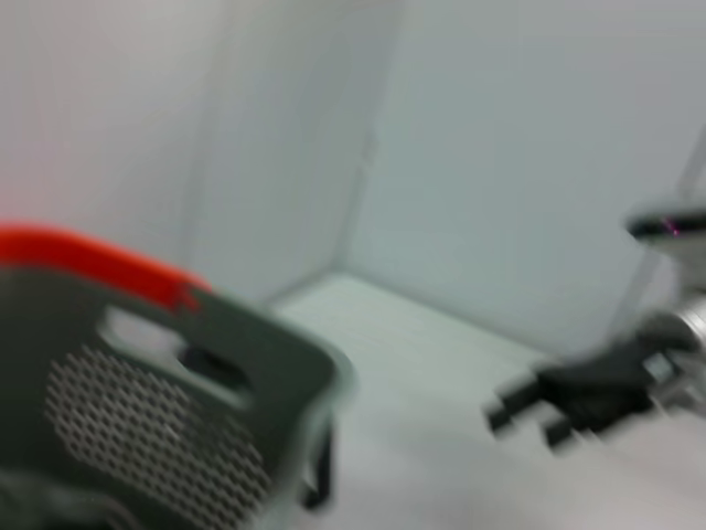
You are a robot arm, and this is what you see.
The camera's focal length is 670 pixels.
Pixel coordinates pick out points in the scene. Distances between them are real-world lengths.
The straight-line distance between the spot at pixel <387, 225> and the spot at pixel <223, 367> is 0.527 m.
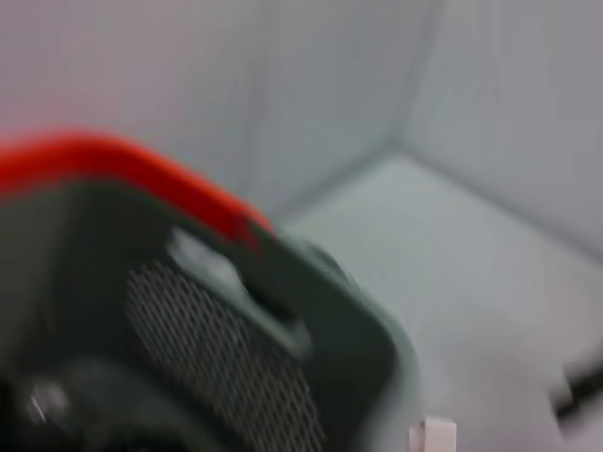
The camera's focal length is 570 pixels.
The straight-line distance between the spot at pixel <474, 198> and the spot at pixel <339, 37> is 0.347 m.
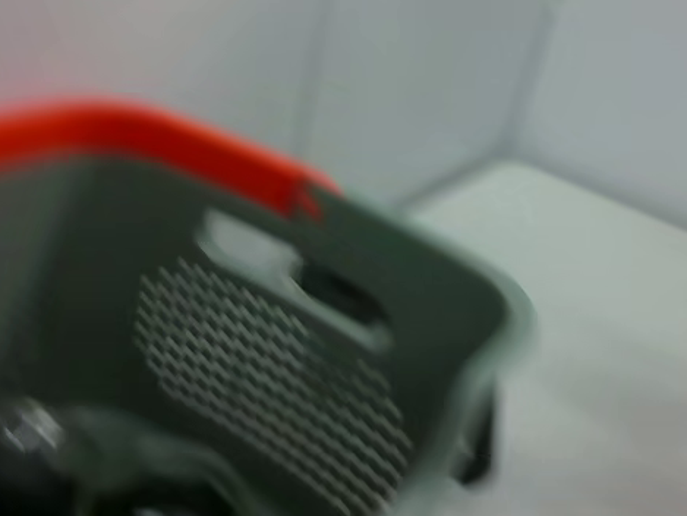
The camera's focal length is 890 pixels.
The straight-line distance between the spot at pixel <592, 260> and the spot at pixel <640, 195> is 0.154 m.
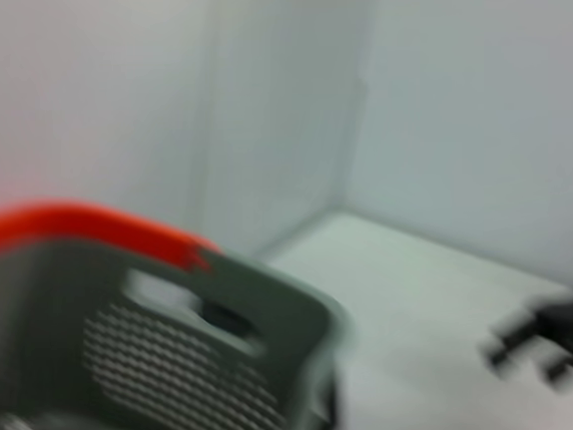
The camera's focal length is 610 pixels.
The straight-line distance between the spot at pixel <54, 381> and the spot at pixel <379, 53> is 0.613 m.
